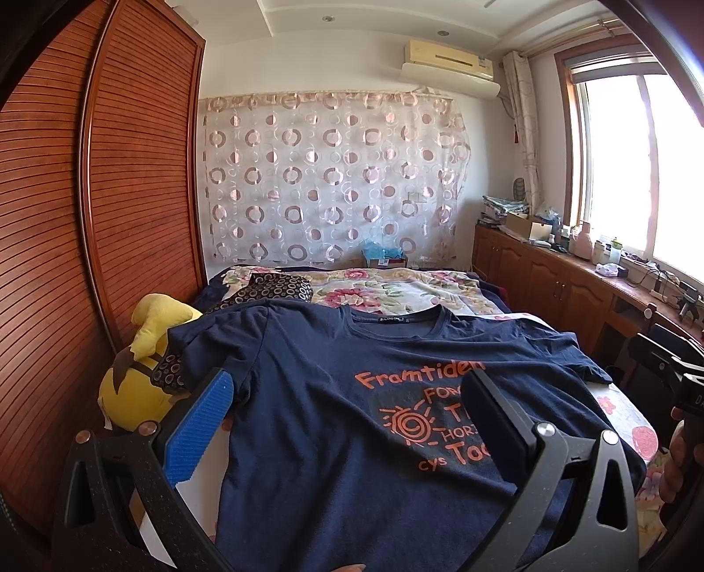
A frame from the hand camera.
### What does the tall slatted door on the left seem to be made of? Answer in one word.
Wood

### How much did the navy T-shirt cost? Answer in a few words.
Can't tell from the photo

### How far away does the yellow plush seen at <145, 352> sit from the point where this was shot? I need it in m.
0.43 m

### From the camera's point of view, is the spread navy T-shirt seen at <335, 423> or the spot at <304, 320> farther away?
The spot at <304, 320>

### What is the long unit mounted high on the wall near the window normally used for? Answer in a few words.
Cooling the room

